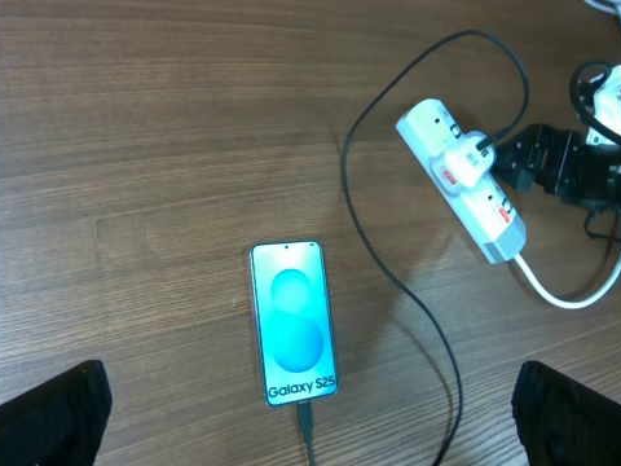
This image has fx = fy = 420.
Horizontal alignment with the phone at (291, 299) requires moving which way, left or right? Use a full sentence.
The side of the gripper that the phone at (291, 299) is on is the left.
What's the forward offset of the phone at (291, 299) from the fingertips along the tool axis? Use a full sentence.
Counting only the direction the gripper points, the phone at (291, 299) is ahead of the jaw tips by 10.0 inches.
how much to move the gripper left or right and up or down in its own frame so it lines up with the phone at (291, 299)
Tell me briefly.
You'd move 0.9 inches to the left and 6.1 inches down.
